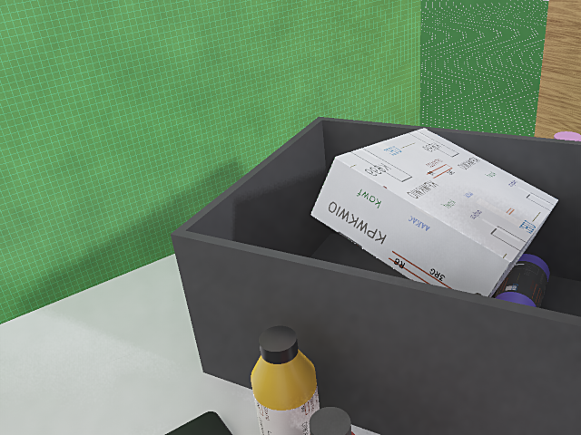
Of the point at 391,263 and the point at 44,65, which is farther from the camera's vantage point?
the point at 44,65

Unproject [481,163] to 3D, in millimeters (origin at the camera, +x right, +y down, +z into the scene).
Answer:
(207, -58, 645)

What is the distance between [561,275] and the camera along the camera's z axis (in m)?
0.692

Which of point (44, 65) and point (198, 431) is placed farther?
point (44, 65)

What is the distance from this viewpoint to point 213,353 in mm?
596

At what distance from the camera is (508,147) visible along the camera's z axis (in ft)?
2.126

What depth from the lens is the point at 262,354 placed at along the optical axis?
0.464 meters

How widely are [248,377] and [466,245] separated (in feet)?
0.838

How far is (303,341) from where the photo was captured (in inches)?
20.48

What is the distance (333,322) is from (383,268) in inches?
10.51

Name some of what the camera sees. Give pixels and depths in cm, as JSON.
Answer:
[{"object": "bottle", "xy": [283, 384], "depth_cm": 46.3}]

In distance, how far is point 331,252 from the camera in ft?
2.584

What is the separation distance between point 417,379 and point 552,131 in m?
0.869

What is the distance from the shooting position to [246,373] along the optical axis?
585 millimetres

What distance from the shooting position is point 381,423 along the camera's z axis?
1.716ft

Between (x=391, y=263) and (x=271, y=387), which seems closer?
(x=271, y=387)

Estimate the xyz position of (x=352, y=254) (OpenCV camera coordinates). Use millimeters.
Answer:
(81, 48, 779)

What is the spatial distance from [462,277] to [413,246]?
1.81 inches
